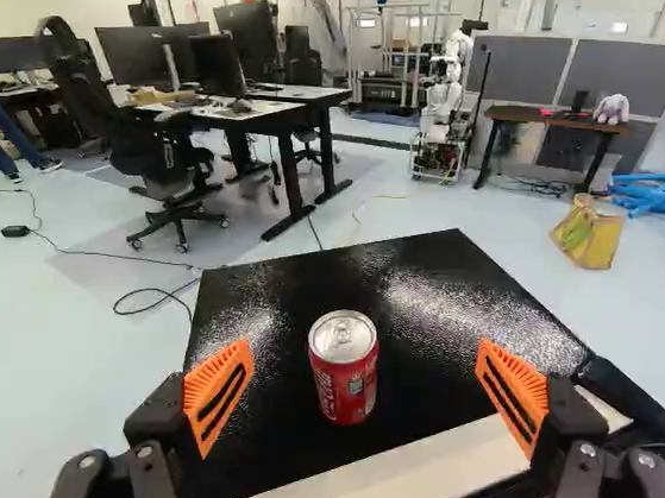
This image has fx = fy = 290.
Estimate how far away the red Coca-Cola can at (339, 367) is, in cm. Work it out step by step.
Actual size ≈ 5.6 cm
Opposite edges: (311, 367), (376, 367)
Apparent size = 376 − 311 = 65 px
Depth = focal length × actual size ÷ apparent size = 290 × 5.6 ÷ 65 = 25.0 cm
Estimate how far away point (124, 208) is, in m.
2.330
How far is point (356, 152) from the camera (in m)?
3.561
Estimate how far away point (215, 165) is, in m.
3.147
